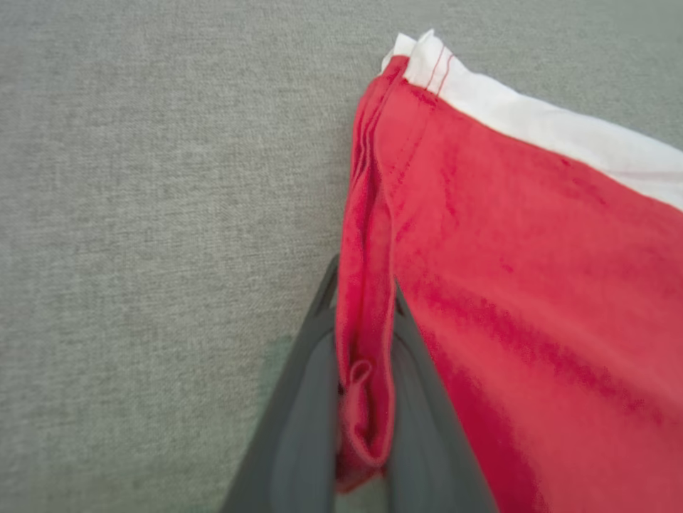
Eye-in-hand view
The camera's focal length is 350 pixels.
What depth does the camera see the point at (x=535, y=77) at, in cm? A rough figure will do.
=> 16 cm, roughly.
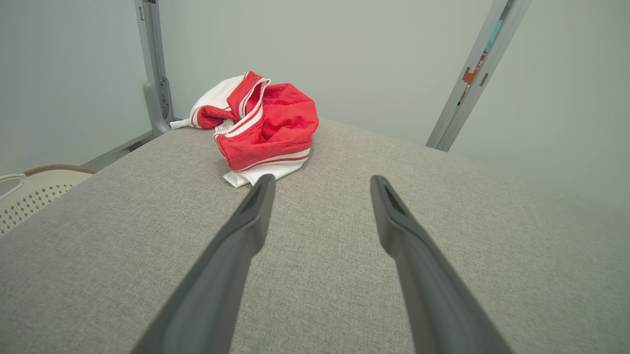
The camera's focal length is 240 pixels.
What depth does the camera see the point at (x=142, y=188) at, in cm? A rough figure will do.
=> 25 cm, roughly.
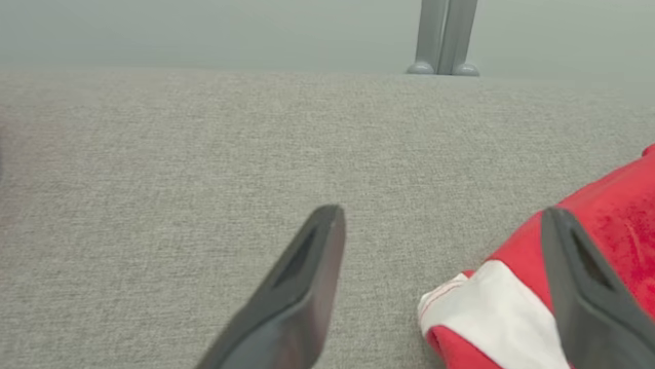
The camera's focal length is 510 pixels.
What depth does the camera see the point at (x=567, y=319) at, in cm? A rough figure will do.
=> 8 cm, roughly.
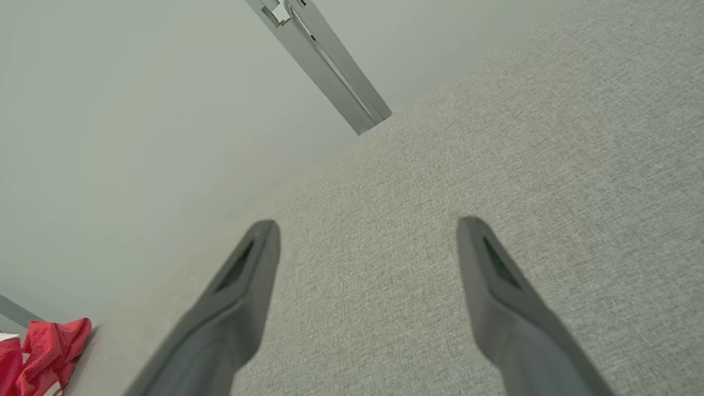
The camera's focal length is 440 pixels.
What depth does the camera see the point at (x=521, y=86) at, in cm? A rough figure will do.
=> 33 cm, roughly.
